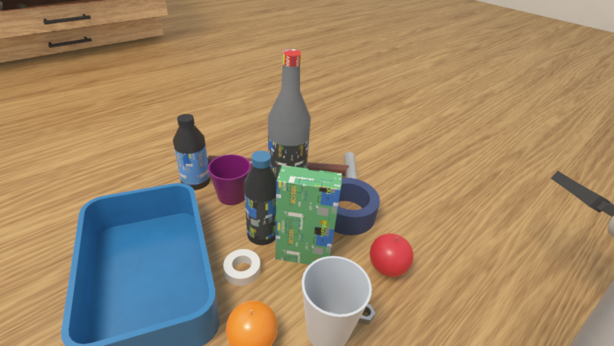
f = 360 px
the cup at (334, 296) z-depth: 21 in
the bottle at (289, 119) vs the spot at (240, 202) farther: The spot at (240, 202)
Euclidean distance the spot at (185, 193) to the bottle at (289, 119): 9 in
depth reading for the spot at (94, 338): 19 in
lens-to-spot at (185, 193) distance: 26 in
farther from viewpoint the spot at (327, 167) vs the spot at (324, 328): The spot at (327, 167)
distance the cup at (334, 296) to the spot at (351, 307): 1 in
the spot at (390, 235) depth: 23 in
